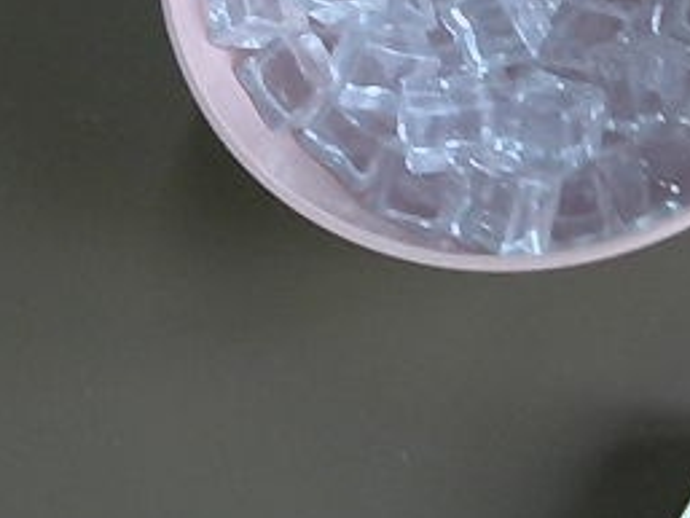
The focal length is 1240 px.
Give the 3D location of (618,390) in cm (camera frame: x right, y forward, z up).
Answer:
(8.2, 37.4, -3.9)

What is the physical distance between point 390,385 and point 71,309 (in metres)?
0.119

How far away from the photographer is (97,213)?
1.461 ft

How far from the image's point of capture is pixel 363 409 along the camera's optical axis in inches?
15.75

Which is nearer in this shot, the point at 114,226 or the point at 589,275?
the point at 589,275

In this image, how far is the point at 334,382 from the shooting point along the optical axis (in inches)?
15.95

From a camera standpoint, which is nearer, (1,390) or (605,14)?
(605,14)

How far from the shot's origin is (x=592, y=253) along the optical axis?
31.5 cm

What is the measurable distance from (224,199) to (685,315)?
16.0 centimetres

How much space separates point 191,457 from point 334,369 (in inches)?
2.17

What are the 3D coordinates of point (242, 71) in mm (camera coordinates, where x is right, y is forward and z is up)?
(-29, 356, 54)

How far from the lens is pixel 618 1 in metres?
0.360

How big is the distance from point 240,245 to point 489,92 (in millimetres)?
109

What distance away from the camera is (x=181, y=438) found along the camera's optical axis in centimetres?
41.9

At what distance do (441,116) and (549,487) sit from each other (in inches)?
4.53

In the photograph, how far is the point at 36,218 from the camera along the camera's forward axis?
0.453 m

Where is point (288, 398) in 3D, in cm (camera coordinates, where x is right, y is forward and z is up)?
(-1.8, 40.9, -4.4)

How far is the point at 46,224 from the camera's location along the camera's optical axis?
451mm

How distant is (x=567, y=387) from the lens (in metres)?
0.379
